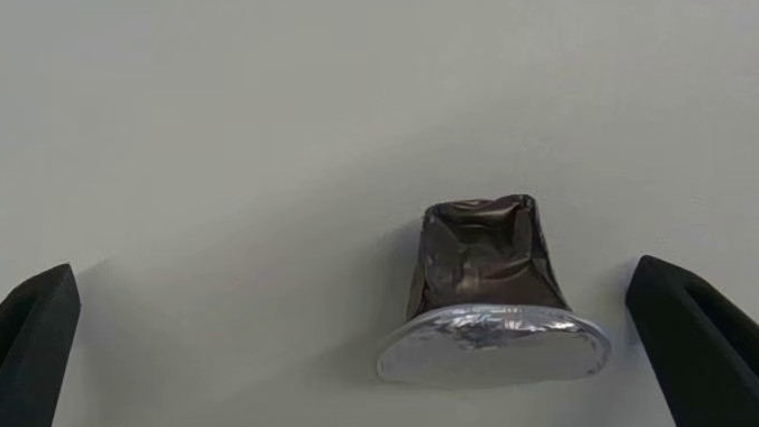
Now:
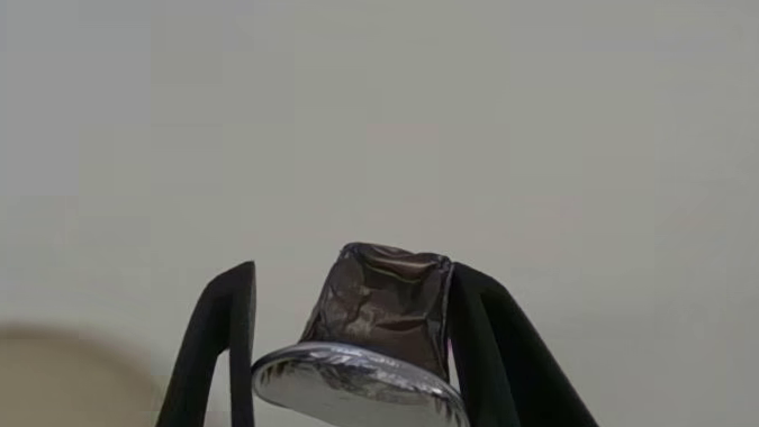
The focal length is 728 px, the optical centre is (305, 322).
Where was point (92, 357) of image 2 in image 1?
out of view
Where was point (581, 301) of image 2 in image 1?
out of view
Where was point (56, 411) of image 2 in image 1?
out of view
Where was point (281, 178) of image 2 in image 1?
out of view
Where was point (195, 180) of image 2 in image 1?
out of view
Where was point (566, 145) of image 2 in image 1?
out of view
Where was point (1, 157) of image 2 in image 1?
out of view
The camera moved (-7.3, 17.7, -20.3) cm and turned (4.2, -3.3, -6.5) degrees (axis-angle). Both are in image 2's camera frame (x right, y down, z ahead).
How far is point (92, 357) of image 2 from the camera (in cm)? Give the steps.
Same point in image 1: out of view, so can't triangulate
Depth ≈ 35.1 cm
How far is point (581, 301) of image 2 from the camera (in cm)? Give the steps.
Same point in image 1: out of view, so can't triangulate
Depth ≈ 32.8 cm
